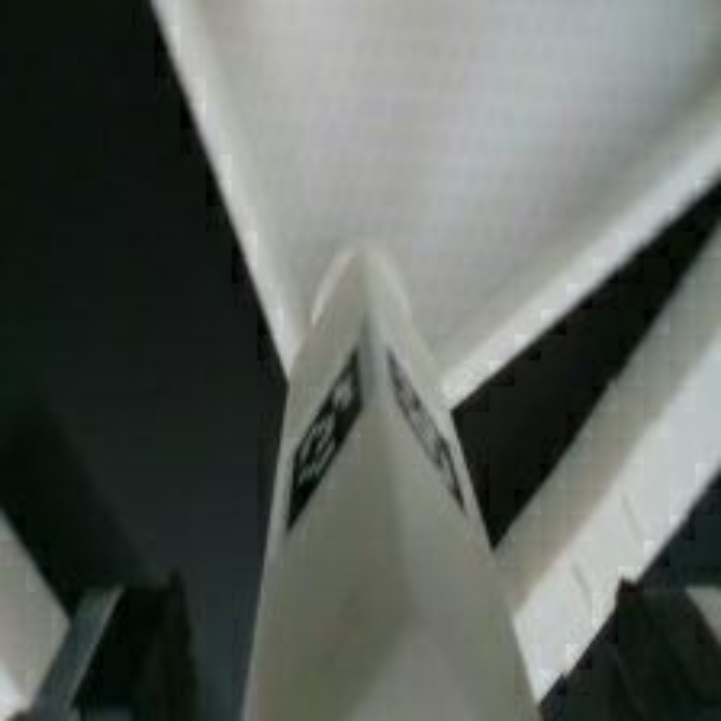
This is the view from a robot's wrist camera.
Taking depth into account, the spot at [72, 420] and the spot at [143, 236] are two inches apart.
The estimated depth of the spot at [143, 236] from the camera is eight inches.
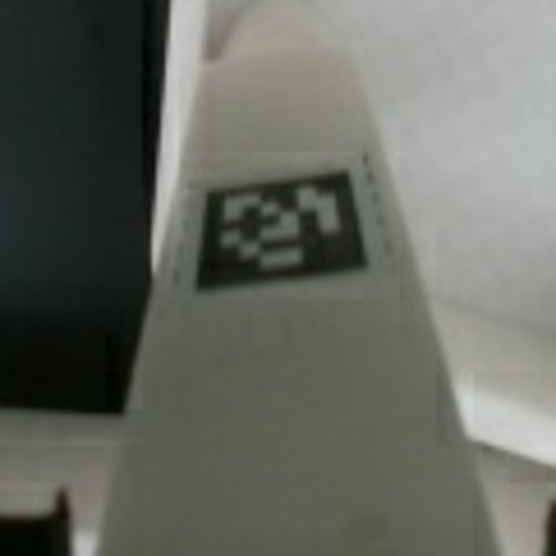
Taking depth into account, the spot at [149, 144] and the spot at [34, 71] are one inch apart.
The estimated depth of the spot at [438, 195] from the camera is seven inches.
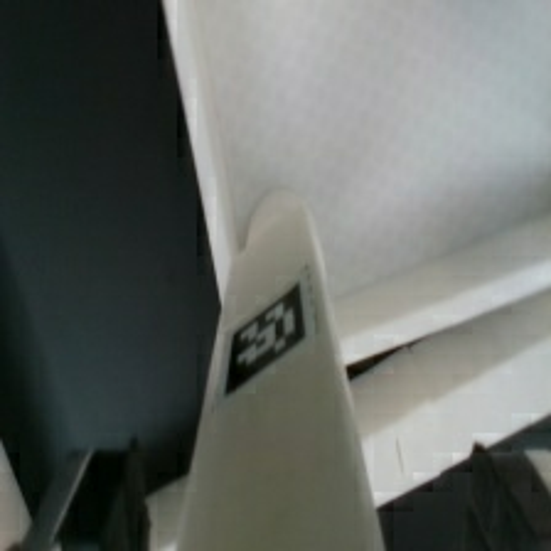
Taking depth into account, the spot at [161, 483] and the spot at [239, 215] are four inches apart.
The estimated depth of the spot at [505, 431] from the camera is seven inches.
